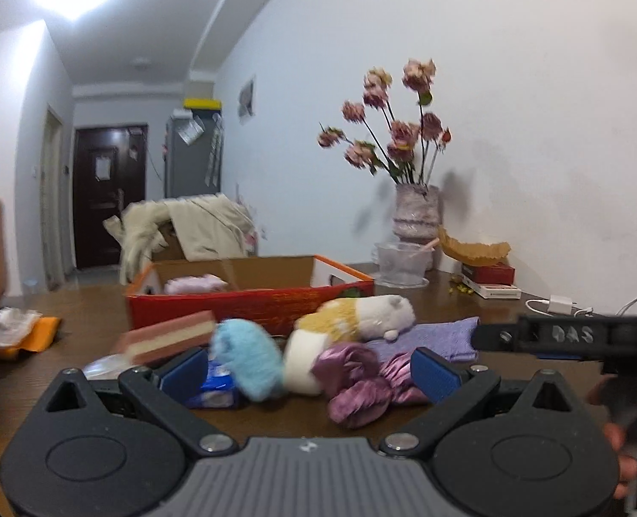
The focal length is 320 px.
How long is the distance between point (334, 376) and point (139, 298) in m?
0.242

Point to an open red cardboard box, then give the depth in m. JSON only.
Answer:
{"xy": [248, 305], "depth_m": 0.377}

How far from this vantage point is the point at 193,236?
1.172 metres

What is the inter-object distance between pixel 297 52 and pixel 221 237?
1.175 m

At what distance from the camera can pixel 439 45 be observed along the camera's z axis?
77.8cm

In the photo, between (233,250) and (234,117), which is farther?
(234,117)

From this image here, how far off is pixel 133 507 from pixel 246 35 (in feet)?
10.233

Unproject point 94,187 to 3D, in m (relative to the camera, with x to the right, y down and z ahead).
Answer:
(-3.206, -1.063, 3.668)

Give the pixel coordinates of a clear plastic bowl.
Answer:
(401, 265)

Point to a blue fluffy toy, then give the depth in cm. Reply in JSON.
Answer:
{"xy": [248, 358], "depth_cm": 25.4}

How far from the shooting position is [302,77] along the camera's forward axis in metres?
1.527

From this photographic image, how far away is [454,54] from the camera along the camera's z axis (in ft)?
2.428

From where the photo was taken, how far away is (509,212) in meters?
0.687

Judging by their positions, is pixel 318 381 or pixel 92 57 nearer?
pixel 318 381

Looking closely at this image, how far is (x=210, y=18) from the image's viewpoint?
2211 millimetres

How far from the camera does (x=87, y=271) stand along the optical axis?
11.968 feet

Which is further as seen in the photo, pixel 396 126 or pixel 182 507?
pixel 396 126

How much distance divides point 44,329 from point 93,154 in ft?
15.169

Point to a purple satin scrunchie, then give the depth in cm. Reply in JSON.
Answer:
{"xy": [359, 388], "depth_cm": 23.4}

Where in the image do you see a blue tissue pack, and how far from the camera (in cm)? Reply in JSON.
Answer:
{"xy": [216, 388], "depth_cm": 24.3}

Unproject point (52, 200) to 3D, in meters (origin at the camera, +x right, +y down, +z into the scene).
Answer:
(-3.270, -0.769, 2.860)

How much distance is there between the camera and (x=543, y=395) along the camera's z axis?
7.5 centimetres

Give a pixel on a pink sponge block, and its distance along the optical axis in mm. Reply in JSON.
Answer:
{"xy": [167, 341], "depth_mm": 265}
